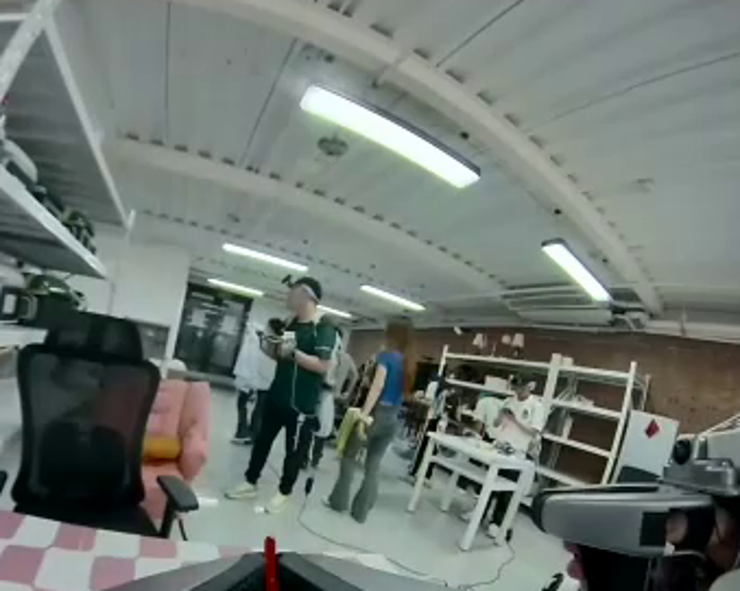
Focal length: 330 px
**Question:** In this photo, does point (291, 127) lie less than 2 m from the point the shot was taken from?
**Answer:** No

**Question:** Find the depth of point (400, 138).
**Answer:** 2.07 m

**Question:** Where along the depth axis is point (282, 195), counting from the camera?
**Answer:** 3.56 m

